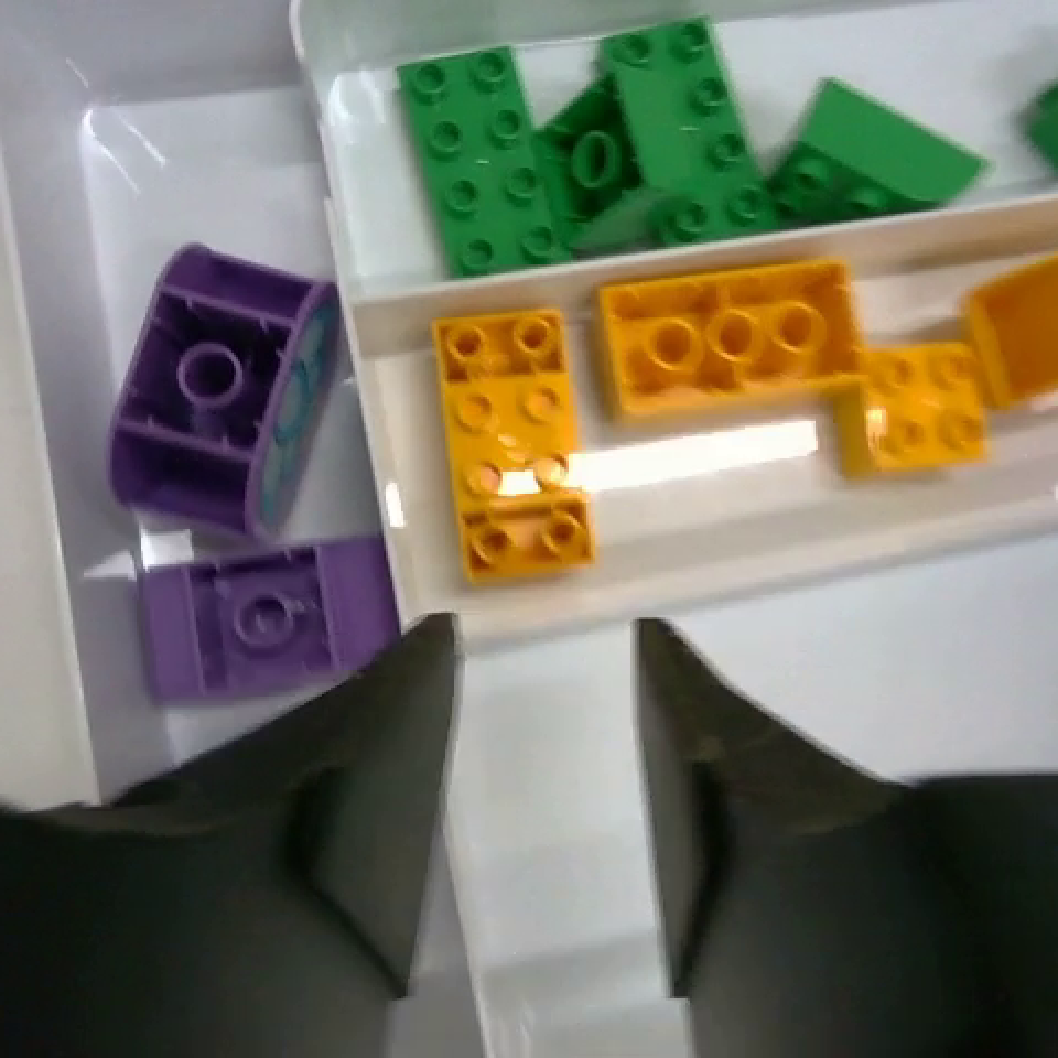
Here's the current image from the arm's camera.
[INFO] the purple brick at [230, 373] span: 2.4 in
[INFO] the purple brick at [230, 373]_width: 1.6 in
[INFO] camera-nearest of the tray at [710, 508] and the purple brick at [230, 373]: The purple brick
